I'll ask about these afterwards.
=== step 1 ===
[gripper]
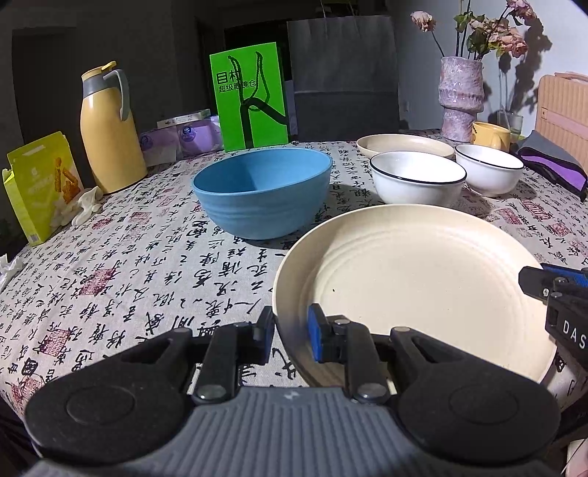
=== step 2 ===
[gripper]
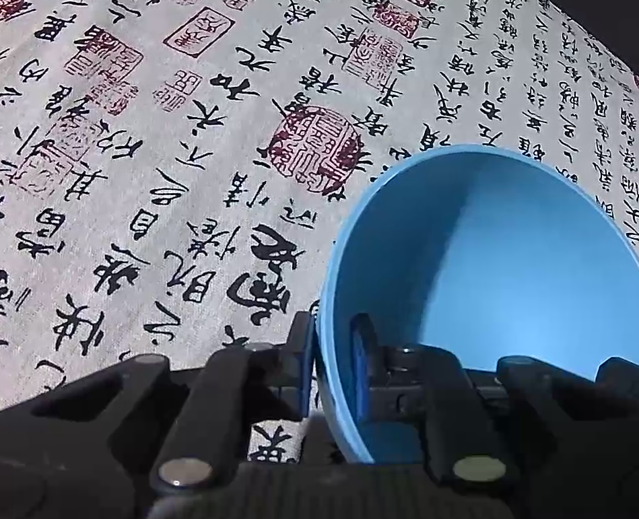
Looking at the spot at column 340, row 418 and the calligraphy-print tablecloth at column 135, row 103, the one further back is the calligraphy-print tablecloth at column 135, row 103.
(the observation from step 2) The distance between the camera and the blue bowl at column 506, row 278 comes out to 22.1 centimetres.
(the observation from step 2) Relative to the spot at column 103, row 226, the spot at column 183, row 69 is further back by 4.7 centimetres.
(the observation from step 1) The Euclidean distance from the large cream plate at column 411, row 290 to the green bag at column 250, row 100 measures 61.6 centimetres.
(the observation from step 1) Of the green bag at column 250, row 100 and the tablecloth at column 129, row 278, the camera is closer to the tablecloth.
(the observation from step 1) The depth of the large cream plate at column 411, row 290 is 19.3 centimetres.
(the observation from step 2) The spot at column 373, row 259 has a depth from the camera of 18.6 centimetres.
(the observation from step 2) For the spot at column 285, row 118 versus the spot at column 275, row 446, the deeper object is the spot at column 285, row 118.
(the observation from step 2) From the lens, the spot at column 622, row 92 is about 39.6 centimetres away.
